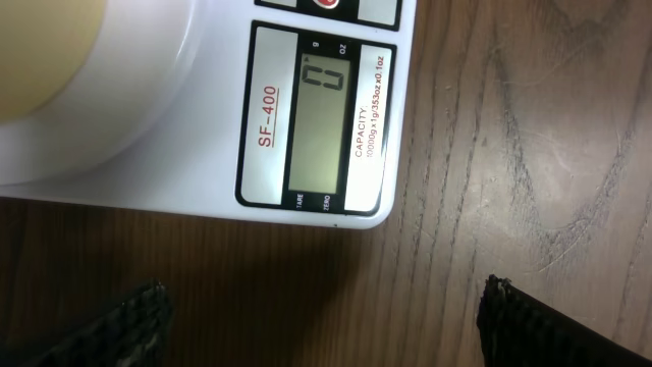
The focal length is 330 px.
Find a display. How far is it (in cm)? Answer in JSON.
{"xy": [322, 98], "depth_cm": 12.7}
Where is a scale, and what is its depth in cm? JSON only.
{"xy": [268, 147], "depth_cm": 12.5}
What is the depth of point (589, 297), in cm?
15.7
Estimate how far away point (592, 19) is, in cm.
15.0
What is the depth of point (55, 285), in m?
0.144
